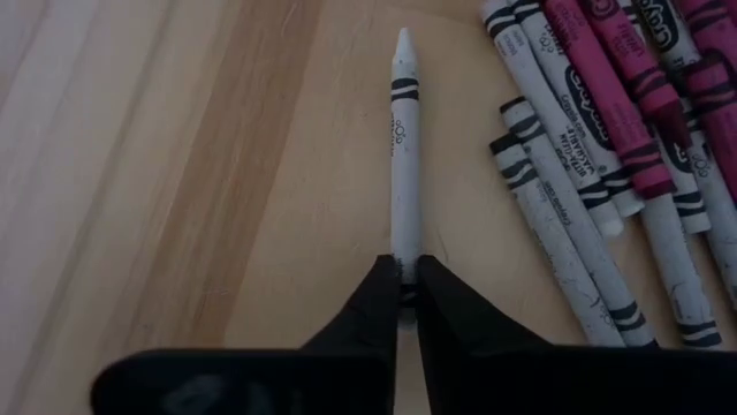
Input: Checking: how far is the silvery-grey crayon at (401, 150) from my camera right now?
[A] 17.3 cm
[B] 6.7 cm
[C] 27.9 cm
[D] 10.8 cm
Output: D
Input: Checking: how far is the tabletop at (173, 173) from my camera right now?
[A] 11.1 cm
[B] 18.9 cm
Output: A
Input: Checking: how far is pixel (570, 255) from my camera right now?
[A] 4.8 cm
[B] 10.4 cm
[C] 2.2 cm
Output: B
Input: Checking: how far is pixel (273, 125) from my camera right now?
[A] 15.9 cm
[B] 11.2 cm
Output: B
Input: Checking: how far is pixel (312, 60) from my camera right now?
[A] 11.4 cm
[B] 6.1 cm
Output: A
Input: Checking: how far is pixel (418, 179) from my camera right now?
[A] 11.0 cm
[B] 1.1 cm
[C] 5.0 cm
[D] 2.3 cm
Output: A
